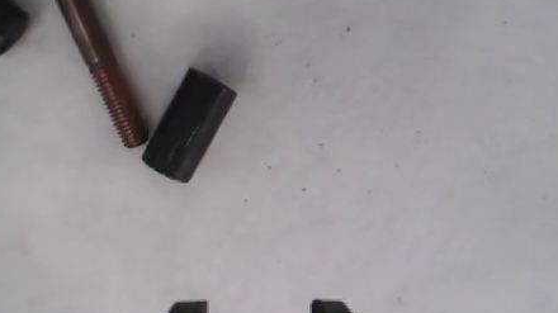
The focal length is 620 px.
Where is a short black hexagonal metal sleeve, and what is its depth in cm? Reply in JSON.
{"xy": [190, 127], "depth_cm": 19.7}
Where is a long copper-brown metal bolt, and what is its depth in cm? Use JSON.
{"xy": [79, 23], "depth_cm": 19.0}
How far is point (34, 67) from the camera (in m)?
0.201
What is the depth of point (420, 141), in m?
0.223
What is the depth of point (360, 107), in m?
0.217
